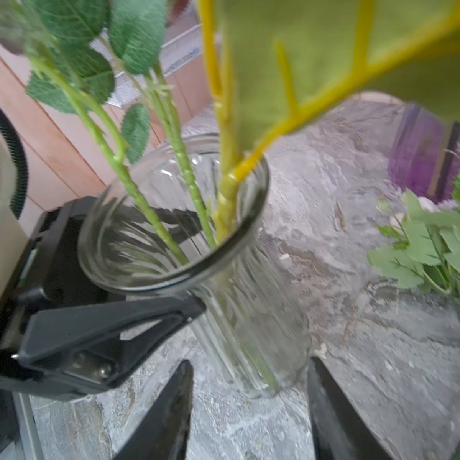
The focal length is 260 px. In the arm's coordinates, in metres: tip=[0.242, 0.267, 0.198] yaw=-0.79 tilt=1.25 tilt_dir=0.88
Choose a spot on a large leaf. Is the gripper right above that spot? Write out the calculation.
Large leaf: at (137, 31)
Going straight down, the gripper lands at: (318, 444)
Gap right in the image ≈ -0.037 m
Gap up in the image ≈ 0.120 m
Image right, in the arm's axes = (cos(yaw), sin(yaw)) = (cos(-0.79), sin(-0.79)) = (0.704, -0.710)
Image up, in the arm's axes = (-sin(yaw), cos(yaw)) = (0.710, 0.704)
Move = gap right × image right + gap up × image up = -0.037 × (0.704, -0.710) + 0.120 × (0.710, 0.704) = (0.059, 0.111) m
Goal = tip + move = (0.242, 0.267) + (0.059, 0.111) = (0.301, 0.378) m
Distance to move = √(0.059² + 0.111²) = 0.126 m
Lined up (within 0.02 m)? 0.126 ≥ 0.02, so no
